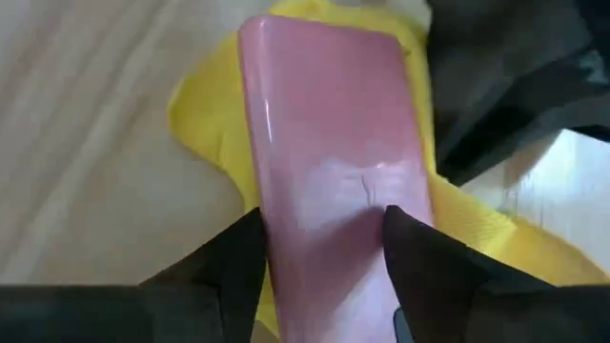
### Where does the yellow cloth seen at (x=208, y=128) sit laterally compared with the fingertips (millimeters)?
left by 47 millimeters

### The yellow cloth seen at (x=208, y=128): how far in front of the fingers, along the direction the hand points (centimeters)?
2.1 centimeters

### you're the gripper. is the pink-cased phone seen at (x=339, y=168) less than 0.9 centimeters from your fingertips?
no

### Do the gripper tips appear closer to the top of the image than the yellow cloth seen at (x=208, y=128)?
no

